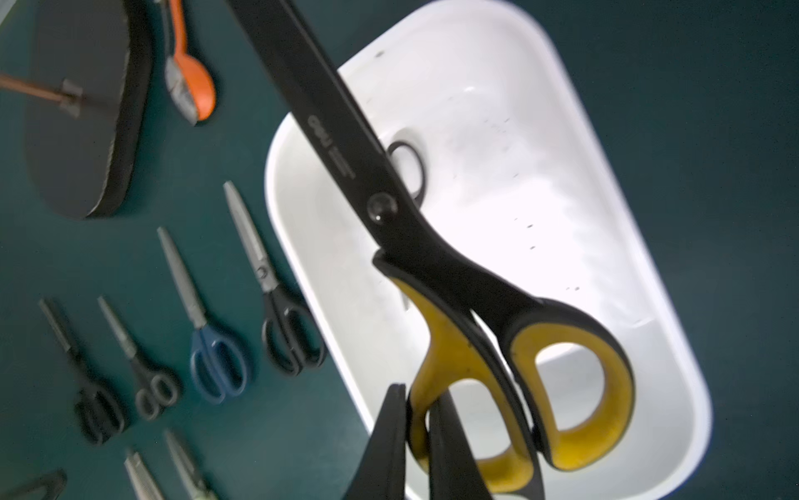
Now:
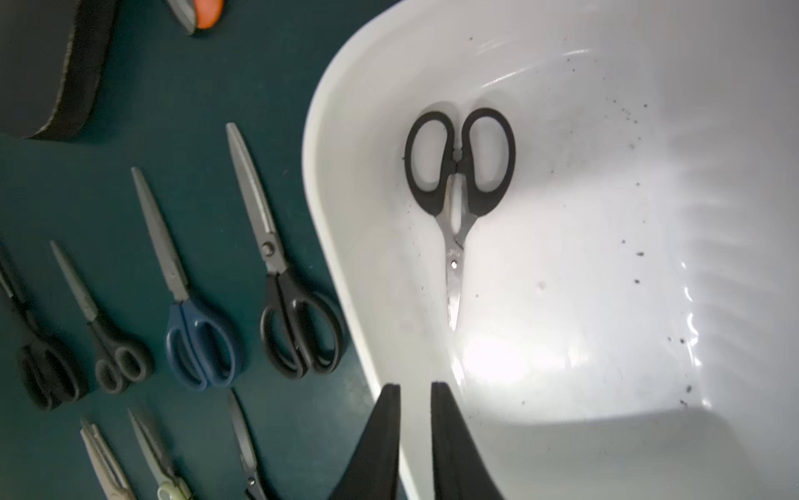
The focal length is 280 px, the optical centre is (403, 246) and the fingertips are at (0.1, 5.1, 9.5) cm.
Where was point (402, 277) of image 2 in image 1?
[360, 276]
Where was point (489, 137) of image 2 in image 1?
[407, 160]
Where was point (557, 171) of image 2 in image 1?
[458, 176]
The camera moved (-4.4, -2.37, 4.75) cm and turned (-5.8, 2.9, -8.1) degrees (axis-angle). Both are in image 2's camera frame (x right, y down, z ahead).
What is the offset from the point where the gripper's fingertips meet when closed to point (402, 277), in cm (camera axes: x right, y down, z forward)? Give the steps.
Match in image 1: (360, 276)
Lens distortion: small
Without the rotation = (360, 276) rotated by (5.8, -2.9, 8.1) degrees = (344, 240)
Disparity in x = 344 - 402 = -58 px
Pixels from centre = 344 - 403 = -59 px
Depth = (focal length * move right - pixels from centre * move ahead) / disparity = (280 * (-4.4) - (-59) * 4.75) / (-58) = (-1232 - (-280.25)) / (-58) = -951.75 / (-58) = 16.4 cm
Right of the camera = (x - centre x) * depth / focal length = (402 - 403) * 16.4 / 280 = -0.1 cm
Down from the camera = (y - centre y) * depth / focal length = (277 - 246) * 16.4 / 280 = 1.8 cm
Offset = (right, down, depth) - fingertips = (-0.1, 1.8, 16.4) - (0.1, 5.1, 9.5) = (-0.2, -3.3, 6.9) cm
Would the fingertips close on that exact spot? no
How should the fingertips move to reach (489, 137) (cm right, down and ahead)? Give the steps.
Match in image 1: (407, 160)
Lens distortion: small
Without the rotation = (407, 160) rotated by (5.8, -2.9, 8.1) degrees = (407, 129)
Disparity in x = 407 - 489 = -82 px
Pixels from centre = 407 - 403 = 4 px
Depth = (focal length * move right - pixels from centre * move ahead) / disparity = (280 * (-4.4) - 4 * 4.75) / (-82) = (-1232 - 19) / (-82) = -1251 / (-82) = 15.3 cm
Right of the camera ~ 4.7 cm
Down from the camera ~ -5.5 cm
Offset = (right, down, depth) - fingertips = (4.7, -5.5, 15.3) - (0.1, 5.1, 9.5) = (4.6, -10.6, 5.8) cm
Would the fingertips close on that exact spot? no
